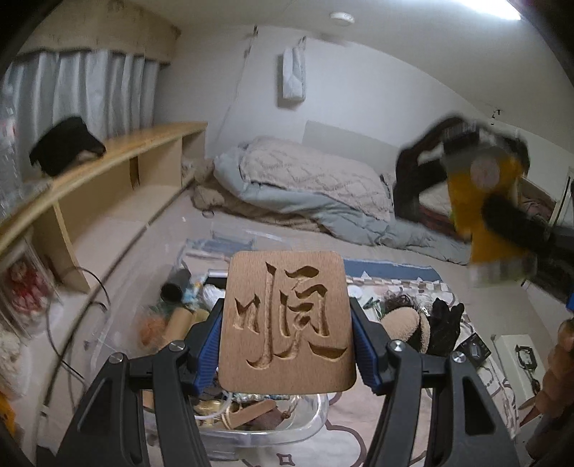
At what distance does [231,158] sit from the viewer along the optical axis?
0.826 m

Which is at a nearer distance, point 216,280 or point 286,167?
point 216,280

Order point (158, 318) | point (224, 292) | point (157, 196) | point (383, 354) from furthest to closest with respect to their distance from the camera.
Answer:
1. point (157, 196)
2. point (224, 292)
3. point (158, 318)
4. point (383, 354)

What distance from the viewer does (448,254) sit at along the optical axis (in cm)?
90.3

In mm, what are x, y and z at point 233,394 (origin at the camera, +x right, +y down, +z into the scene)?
(-67, 191, 232)

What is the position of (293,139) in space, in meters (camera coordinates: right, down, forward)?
(0.050, -0.601, 1.139)

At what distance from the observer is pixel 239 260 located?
125mm

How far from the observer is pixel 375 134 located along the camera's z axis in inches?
43.49

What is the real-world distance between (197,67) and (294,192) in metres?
0.943

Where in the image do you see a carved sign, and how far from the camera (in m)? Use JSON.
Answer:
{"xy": [287, 323], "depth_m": 0.101}

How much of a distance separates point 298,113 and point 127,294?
1144 mm

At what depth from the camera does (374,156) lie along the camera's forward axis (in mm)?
1182

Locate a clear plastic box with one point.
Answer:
[265,428]

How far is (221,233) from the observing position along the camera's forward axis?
75.9 centimetres

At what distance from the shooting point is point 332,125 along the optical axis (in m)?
1.087

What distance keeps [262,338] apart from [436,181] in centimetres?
17.3

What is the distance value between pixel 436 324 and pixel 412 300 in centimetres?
15.2

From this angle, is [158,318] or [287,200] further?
[287,200]

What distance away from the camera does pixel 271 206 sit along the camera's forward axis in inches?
33.34
